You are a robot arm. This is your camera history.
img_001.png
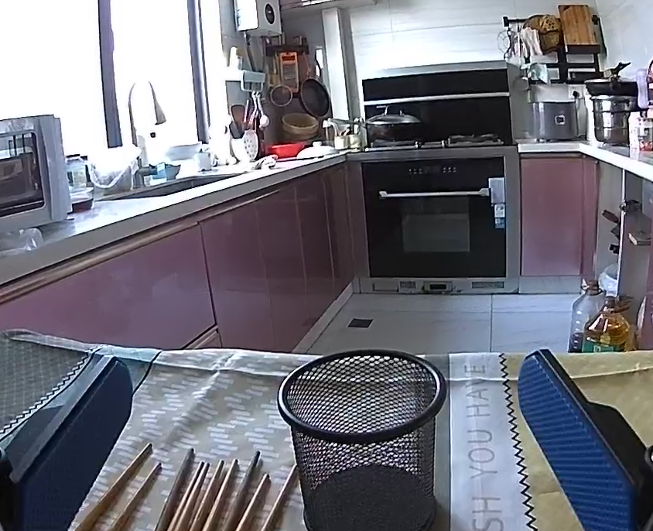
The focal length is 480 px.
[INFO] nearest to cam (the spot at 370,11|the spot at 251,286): The spot at 251,286.
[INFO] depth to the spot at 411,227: 2.51 m.
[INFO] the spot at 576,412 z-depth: 0.08 m.
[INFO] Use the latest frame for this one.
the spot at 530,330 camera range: 2.01 m.
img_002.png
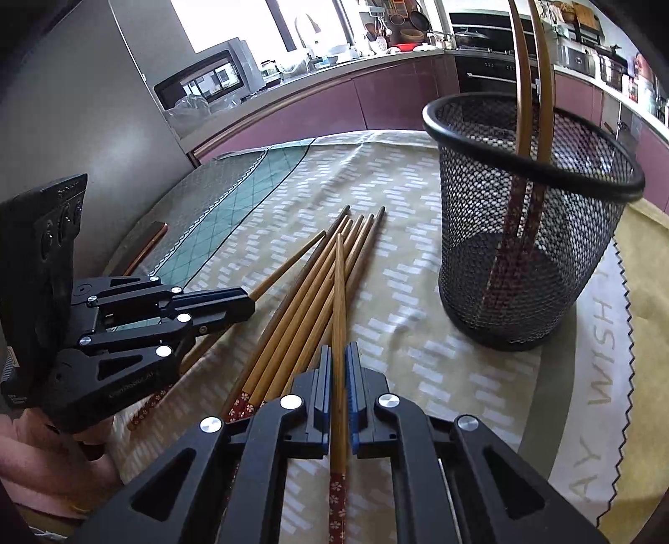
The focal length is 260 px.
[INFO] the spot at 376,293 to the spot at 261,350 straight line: 0.08 m.
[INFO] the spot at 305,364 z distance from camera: 0.13 m.
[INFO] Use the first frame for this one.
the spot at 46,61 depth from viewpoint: 1.41 m.
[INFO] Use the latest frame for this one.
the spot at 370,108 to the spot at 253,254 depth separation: 0.73 m.
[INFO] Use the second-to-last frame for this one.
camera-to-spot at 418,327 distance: 2.21 m.
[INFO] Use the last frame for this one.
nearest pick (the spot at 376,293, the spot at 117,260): The spot at 376,293.
